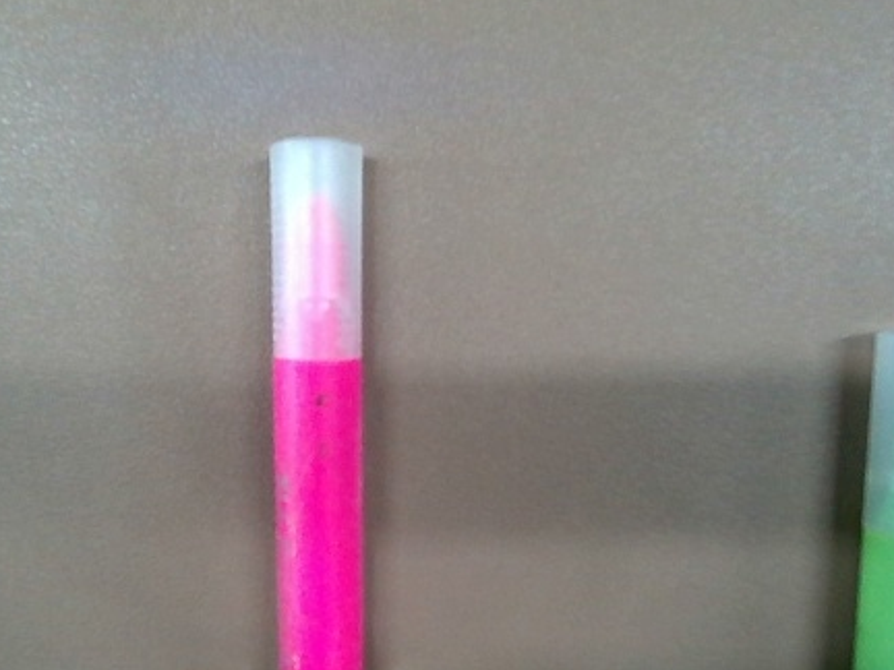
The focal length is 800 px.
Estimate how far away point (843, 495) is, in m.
0.144
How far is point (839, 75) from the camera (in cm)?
13.2
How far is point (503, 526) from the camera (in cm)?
14.7
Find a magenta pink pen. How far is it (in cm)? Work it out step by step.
Location: (313, 170)
Edge pixels: (275, 504), (360, 504)
Apparent size = 360 - 275 = 85 px
Actual size ≈ 1.4 cm
Depth = focal length * actual size / apparent size = 800 * 1.4 / 85 = 13.2 cm
